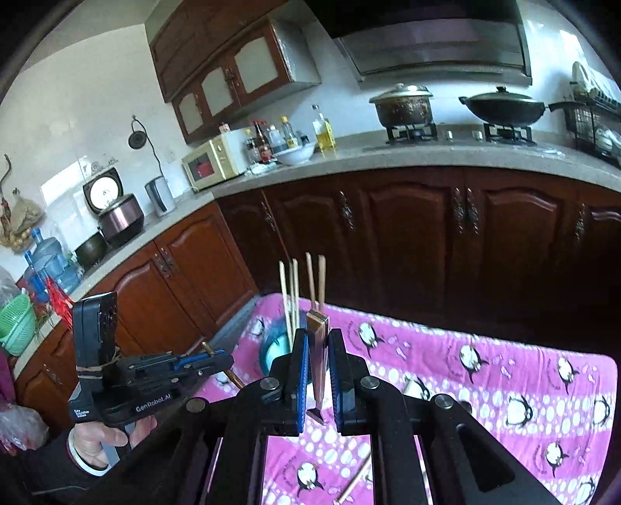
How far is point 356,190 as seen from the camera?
77.1 cm

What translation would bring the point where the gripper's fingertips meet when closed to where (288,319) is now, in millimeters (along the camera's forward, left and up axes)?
(251, 40, -33)

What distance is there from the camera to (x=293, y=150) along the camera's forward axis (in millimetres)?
848

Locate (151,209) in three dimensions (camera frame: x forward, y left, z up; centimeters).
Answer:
(134.5, 111.6, 45.9)

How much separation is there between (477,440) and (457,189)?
2.354 feet

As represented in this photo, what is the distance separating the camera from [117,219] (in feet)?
2.762

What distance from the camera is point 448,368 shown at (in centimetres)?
32.8

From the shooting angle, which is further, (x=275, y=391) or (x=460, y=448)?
(x=275, y=391)

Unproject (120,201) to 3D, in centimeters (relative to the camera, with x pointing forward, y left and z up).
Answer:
(84.5, 93.3, 36.3)

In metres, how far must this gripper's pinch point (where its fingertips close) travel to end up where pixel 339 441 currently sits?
0.293

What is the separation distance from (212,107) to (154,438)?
1.652 meters

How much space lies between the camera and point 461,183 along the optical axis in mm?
560

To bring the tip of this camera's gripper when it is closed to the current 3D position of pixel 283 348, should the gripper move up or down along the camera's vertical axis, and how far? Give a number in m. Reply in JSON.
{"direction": "down", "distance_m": 0.086}

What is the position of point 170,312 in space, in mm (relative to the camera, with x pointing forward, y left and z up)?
(1083, 739, -189)

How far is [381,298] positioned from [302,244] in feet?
1.409

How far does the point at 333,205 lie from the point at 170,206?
959 mm

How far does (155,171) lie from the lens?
1.303 metres

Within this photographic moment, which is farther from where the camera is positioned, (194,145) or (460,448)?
(194,145)

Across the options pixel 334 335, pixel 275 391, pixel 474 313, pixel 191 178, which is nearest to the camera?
pixel 275 391

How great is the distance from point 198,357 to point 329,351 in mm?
161

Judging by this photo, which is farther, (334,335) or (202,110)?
(202,110)

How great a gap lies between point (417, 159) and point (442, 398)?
2.247 feet

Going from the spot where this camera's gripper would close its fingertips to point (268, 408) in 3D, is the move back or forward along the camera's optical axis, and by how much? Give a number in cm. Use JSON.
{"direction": "back", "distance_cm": 5.8}

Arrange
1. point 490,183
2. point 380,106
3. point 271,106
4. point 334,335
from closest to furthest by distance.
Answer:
point 334,335, point 490,183, point 380,106, point 271,106

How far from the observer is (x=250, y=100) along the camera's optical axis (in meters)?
1.002

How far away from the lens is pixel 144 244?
3.000 feet

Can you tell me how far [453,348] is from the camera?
0.332m
